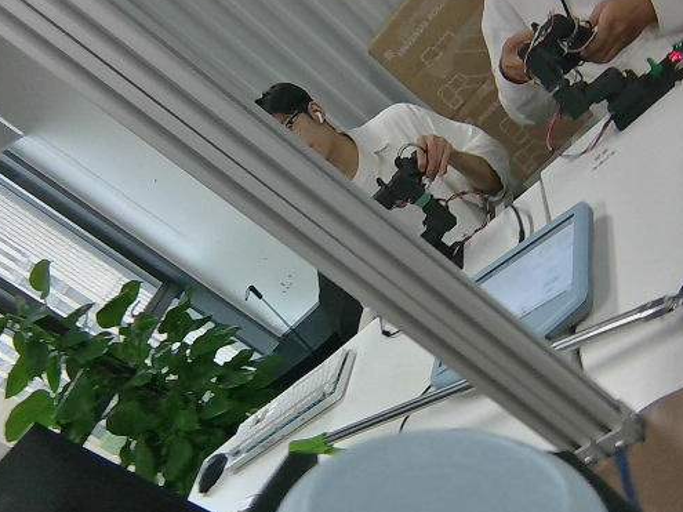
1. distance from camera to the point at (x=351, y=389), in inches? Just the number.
49.6
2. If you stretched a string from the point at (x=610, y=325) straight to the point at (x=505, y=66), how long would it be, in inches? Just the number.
31.5
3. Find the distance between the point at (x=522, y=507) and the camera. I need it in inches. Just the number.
4.7
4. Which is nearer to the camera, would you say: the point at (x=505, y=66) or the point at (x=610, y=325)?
point at (x=610, y=325)
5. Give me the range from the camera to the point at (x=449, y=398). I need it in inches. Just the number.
34.1
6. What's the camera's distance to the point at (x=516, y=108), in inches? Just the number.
56.3
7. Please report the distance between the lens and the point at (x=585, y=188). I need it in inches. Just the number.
39.3
